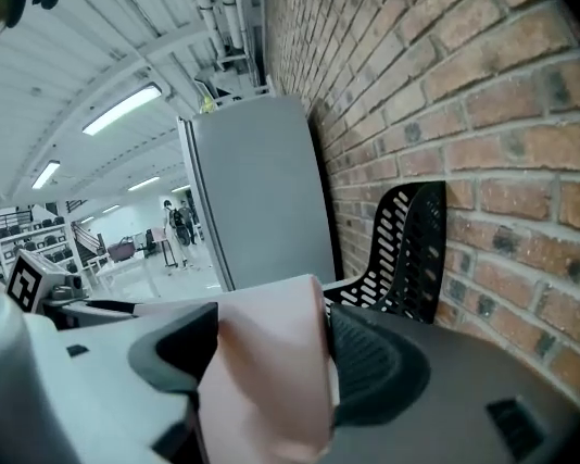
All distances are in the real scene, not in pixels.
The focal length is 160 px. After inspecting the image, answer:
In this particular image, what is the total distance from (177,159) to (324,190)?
4.306 meters

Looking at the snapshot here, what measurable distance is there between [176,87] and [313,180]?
241.5 centimetres

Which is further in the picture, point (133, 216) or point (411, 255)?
point (133, 216)

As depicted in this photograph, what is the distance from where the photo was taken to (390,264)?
1.082 feet

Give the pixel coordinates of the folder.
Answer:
[268,385]

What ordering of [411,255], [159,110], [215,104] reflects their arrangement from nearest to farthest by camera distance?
[411,255], [215,104], [159,110]

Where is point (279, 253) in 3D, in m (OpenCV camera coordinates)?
(-0.045, 0.096, 0.715)

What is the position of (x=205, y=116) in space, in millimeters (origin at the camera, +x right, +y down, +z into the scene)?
(-345, -487, 546)

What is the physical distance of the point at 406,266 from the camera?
250 mm

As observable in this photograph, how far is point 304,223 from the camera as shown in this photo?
27.63 inches

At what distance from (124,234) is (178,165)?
2840mm

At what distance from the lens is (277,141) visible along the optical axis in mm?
614

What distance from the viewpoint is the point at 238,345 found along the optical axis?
3.38 inches

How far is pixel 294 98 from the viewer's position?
1.905 ft

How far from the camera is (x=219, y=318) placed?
0.290 ft

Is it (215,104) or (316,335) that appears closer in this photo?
(316,335)

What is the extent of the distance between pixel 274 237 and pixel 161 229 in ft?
12.410

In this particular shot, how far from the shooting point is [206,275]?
267.6 centimetres
